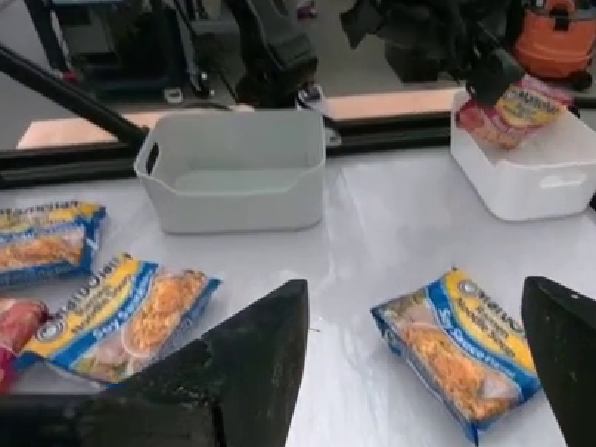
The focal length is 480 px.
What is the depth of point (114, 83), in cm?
253.6
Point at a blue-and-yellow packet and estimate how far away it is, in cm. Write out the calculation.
Pixel: (462, 348)
Opposite edges: (417, 291), (515, 405)
Size in the image = sqrt((515 - 417)^2 + (405 - 291)^2) = 150 px
Physical size: about 12.0 cm
Distance from the camera = focal length * physical size / size in the image = 480 * 12.0 / 150 = 38.4 cm
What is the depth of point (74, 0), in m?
2.139
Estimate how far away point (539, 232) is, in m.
0.539
